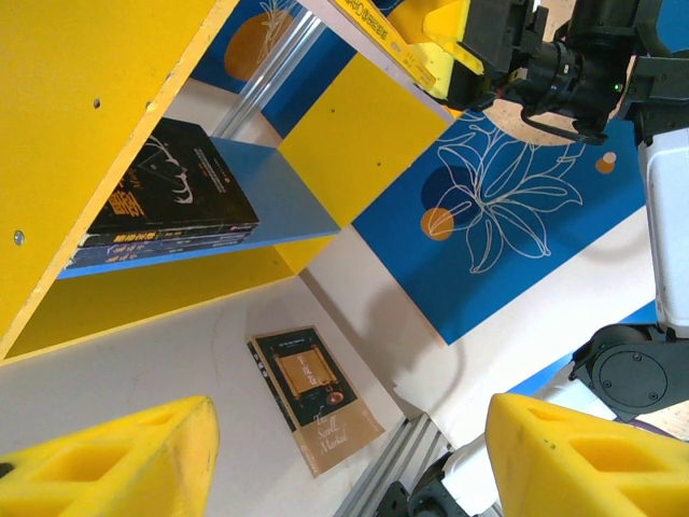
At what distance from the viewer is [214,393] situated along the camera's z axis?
0.52m

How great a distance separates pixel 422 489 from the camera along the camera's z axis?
0.48 meters

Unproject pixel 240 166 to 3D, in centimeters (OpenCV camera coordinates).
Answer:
(-15.7, -13.7, 63.4)

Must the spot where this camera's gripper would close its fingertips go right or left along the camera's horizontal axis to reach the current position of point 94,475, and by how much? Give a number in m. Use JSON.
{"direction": "left", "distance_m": 0.045}

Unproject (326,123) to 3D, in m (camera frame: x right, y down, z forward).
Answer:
(-0.032, -0.234, 0.736)

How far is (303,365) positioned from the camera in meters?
0.64

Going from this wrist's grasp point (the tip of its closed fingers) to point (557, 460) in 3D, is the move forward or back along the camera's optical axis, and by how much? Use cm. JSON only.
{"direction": "back", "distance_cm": 3.0}

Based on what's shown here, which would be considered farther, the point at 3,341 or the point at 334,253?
the point at 334,253

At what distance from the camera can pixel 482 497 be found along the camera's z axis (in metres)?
0.45

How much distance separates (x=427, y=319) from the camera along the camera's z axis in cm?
81.4

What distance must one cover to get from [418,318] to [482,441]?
373 mm

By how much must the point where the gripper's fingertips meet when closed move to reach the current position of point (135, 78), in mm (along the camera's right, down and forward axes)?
(-122, -138, 147)

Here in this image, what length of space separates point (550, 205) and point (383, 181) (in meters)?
0.28

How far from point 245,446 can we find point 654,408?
1.375ft

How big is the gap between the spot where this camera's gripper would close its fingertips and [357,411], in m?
0.59

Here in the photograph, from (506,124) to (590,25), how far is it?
1.170 feet

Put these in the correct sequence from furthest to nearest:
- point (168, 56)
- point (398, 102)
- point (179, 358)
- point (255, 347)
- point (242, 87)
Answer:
point (242, 87)
point (398, 102)
point (255, 347)
point (179, 358)
point (168, 56)

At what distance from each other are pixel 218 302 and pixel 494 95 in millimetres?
457

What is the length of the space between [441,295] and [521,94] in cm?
47.0

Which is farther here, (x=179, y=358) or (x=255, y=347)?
(x=255, y=347)

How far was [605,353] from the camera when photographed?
382mm

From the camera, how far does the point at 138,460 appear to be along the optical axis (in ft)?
0.21

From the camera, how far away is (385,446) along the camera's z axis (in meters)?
0.69

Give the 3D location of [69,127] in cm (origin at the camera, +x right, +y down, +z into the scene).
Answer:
(-17.5, -8.3, 26.6)

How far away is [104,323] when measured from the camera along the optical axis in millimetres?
464

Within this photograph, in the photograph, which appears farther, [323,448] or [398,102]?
[398,102]

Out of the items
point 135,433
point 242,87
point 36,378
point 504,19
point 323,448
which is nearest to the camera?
point 135,433
